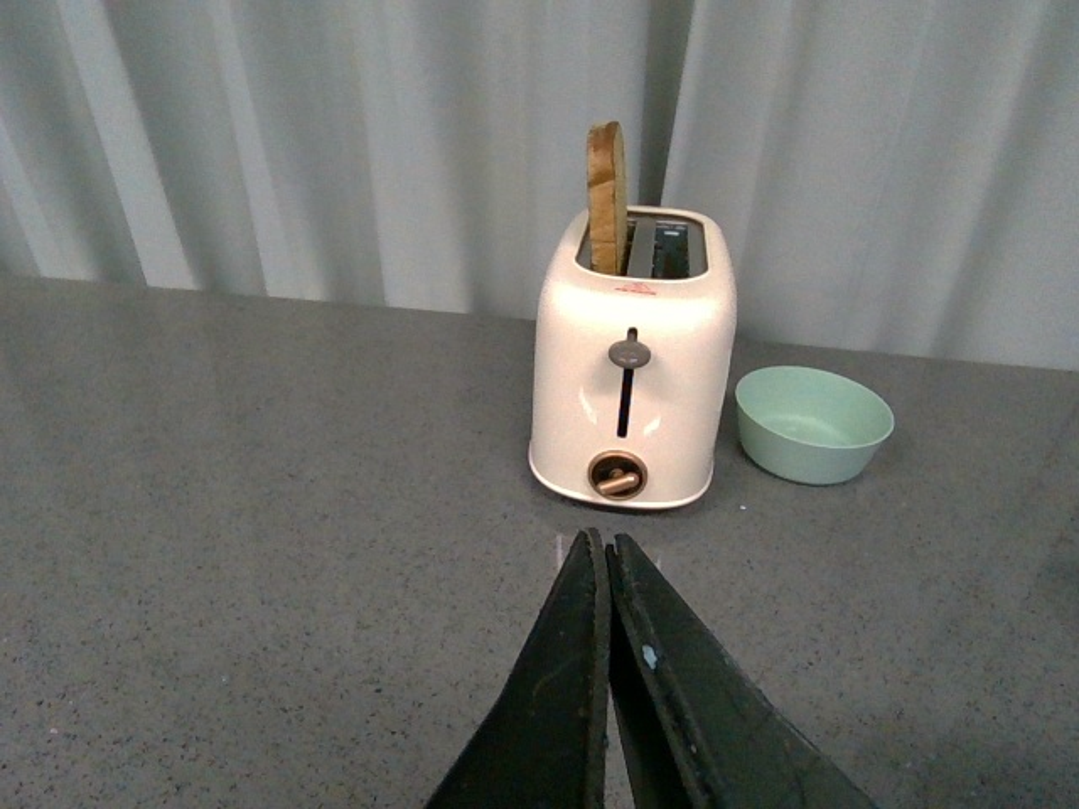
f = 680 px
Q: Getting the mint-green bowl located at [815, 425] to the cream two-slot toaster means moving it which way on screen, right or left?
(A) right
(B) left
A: B
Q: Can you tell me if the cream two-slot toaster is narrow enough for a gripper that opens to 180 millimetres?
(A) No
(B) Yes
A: B
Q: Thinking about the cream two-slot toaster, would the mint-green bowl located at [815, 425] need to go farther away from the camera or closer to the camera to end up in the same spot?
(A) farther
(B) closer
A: B
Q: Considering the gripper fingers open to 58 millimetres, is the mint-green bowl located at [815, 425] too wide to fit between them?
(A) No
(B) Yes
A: B
